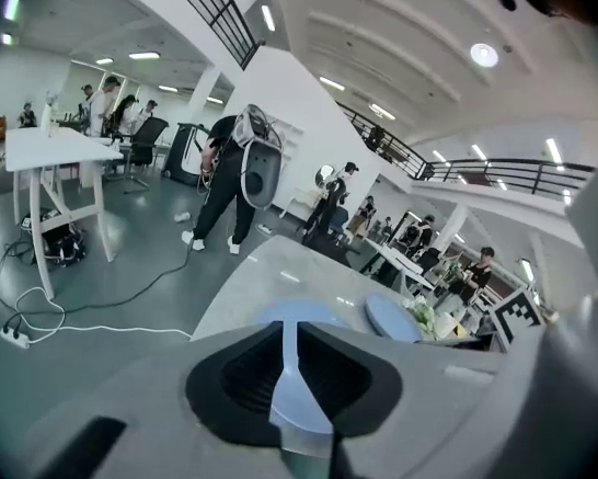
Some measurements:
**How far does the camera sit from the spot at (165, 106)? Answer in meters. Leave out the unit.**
3.272

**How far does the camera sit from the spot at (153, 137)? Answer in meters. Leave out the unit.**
1.385

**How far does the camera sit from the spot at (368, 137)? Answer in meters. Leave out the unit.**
4.754

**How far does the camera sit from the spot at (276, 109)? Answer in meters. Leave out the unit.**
3.000

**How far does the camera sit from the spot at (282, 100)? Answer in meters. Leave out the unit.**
2.937

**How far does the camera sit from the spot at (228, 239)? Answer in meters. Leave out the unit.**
1.656

